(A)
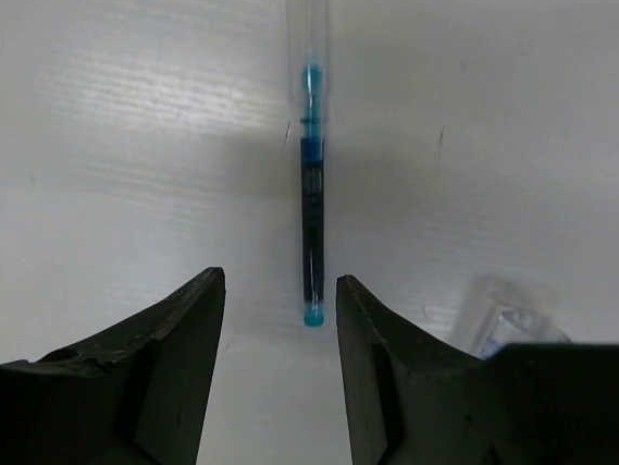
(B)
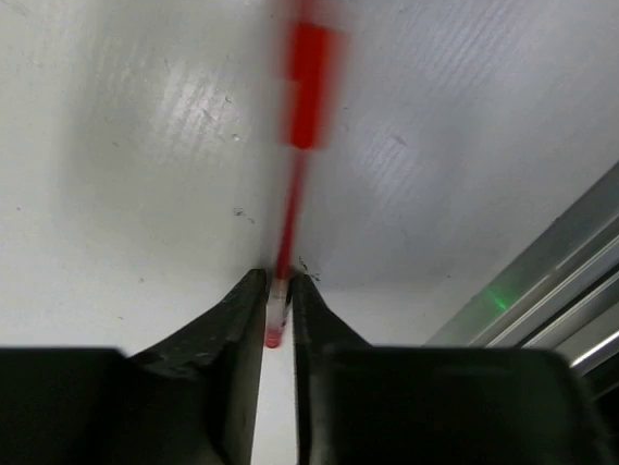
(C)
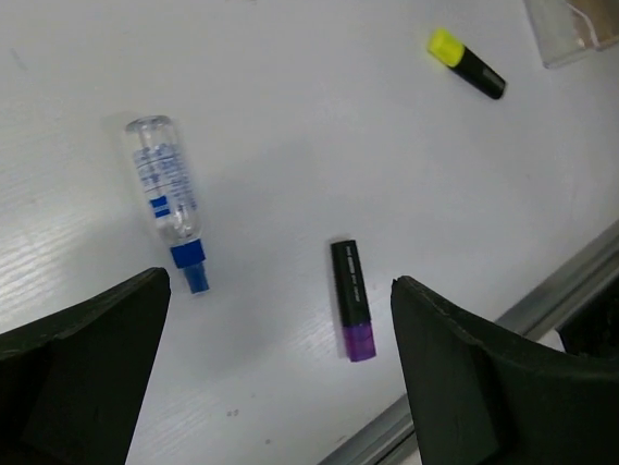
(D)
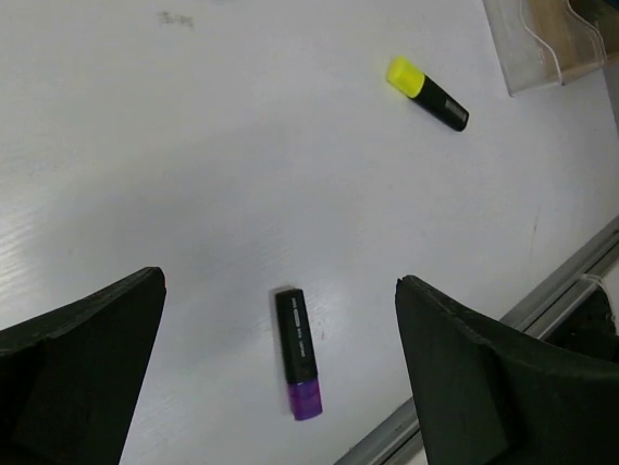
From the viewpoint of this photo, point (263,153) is 34 centimeters away.
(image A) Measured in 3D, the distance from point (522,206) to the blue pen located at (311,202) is 9 centimeters.
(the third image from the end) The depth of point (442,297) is 15 centimeters.
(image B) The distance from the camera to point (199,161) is 12 centimeters.
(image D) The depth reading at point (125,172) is 29 centimeters.
